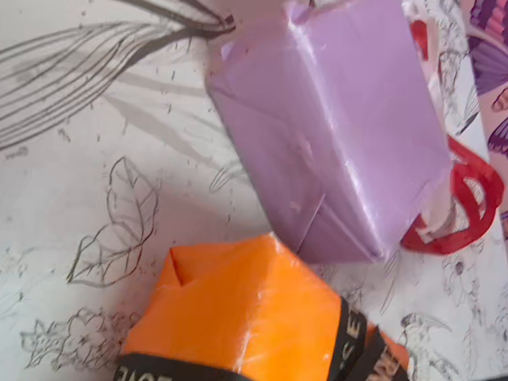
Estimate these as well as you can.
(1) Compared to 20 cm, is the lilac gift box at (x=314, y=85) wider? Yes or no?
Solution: no
